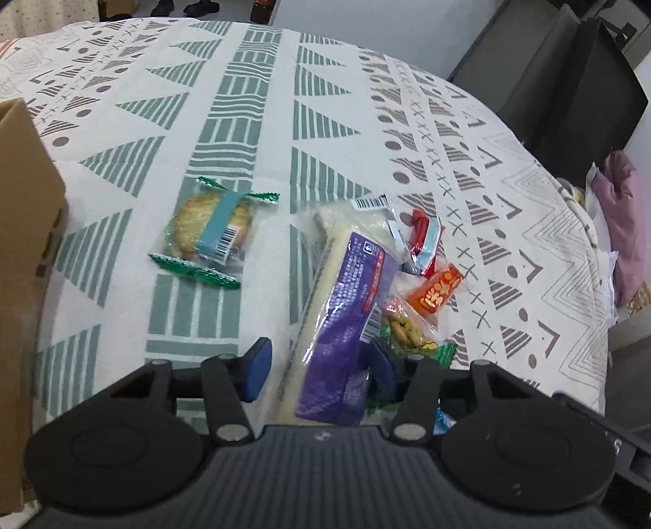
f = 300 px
Jaw opening for the orange packet at (438, 293)? A rough figure will do. Spell it out.
Answer: Two centimetres
How far is the orange packet at (438, 293) from me, looking through this camera? A rough figure will do. Spell it out.
Answer: Twenty-one centimetres
Determine the distance from the orange packet at (438, 293) to the patterned tablecloth at (285, 102). A rough figure will do. Spell it out.
Answer: Twenty-four centimetres
Find the depth of the patterned tablecloth at (285, 102). A rough figure will do. Spell it out.
Answer: Twenty-eight centimetres
